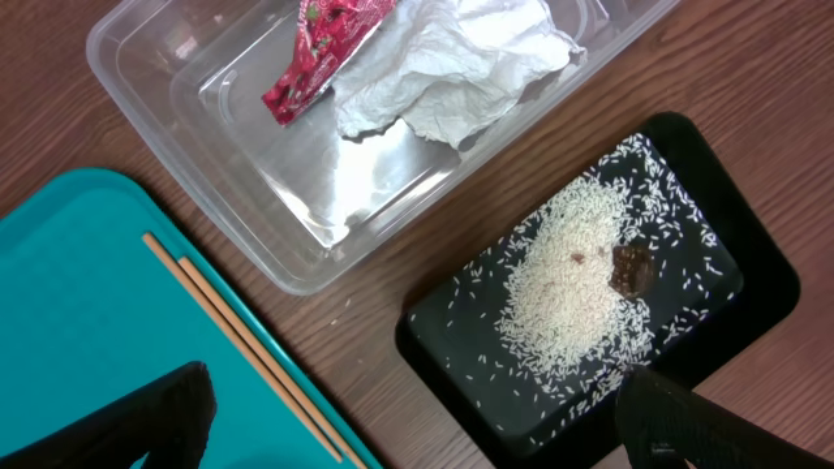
To be in line with the black tray at pixel (x=701, y=349), the fingertips should slide 24 cm to the right.
Only counting the approach direction, the red wrapper at pixel (x=336, y=21) is forward of the fingertip plane by 25 cm.
You point straight at the red wrapper at pixel (x=336, y=21) after moving 5 cm to the left and 8 cm up.
Along where the gripper points, the separation between its tips and the black tray at pixel (x=701, y=349) is 20 cm.
